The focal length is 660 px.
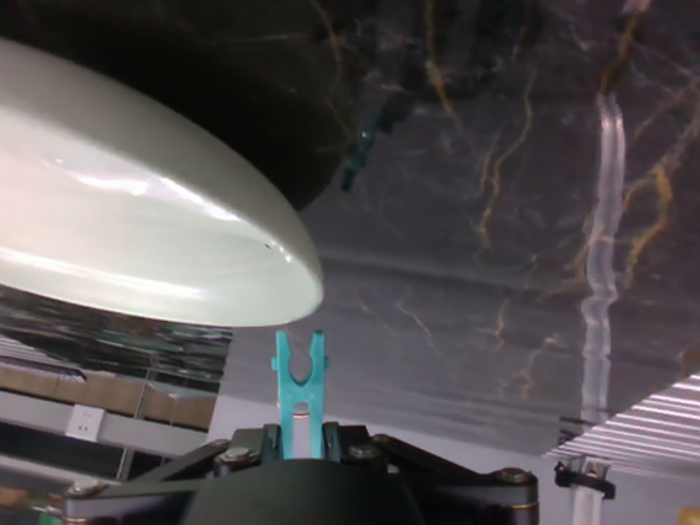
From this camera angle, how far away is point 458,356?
0.400m

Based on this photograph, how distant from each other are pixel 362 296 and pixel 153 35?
0.191 metres

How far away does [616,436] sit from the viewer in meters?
0.571

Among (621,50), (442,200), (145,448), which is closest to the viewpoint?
(621,50)

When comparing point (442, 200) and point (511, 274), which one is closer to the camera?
point (442, 200)

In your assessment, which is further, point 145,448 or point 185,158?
point 145,448

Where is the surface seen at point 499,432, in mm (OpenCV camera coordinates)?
(154, 175, 694)

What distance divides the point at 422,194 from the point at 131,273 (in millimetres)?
155

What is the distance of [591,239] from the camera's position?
212 mm

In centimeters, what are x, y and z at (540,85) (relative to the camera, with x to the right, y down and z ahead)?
(4.0, -3.8, 14.3)

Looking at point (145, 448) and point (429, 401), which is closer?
point (429, 401)

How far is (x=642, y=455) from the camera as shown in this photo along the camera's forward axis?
2.166 ft

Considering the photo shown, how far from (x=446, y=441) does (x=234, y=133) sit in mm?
742

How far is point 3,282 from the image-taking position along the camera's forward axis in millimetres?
293

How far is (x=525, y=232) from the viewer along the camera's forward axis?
214 millimetres

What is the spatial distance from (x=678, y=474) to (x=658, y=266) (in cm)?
61.9

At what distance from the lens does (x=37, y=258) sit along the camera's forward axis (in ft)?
0.955

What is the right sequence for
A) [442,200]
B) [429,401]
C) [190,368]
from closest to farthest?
[442,200] → [429,401] → [190,368]

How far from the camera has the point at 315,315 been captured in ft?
1.217

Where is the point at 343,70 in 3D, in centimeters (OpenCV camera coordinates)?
(-0.2, -4.3, 14.9)

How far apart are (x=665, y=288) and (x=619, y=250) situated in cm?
3.6

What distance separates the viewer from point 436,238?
9.17 inches

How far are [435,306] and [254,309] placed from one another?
9.0 centimetres
